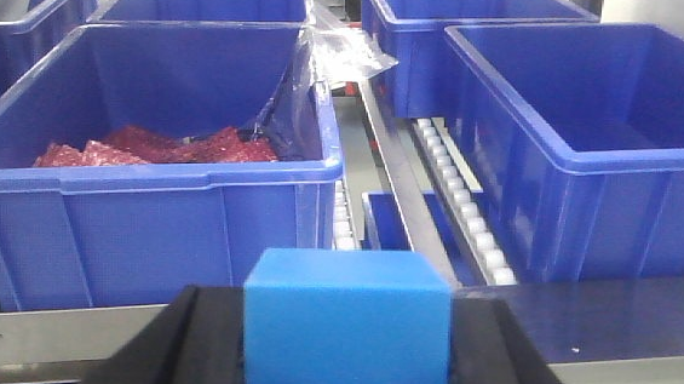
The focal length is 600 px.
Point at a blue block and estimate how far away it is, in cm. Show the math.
Position in the image: (348, 361)
Edge pixels: (246, 364), (447, 364)
Size in the image = 447 − 246 = 201 px
True size ≈ 3.3 cm
Depth = focal length × true size ÷ size in the image = 600 × 3.3 ÷ 201 = 9.9 cm
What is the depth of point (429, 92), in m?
0.985
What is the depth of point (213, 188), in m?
0.515
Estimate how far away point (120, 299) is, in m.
0.577
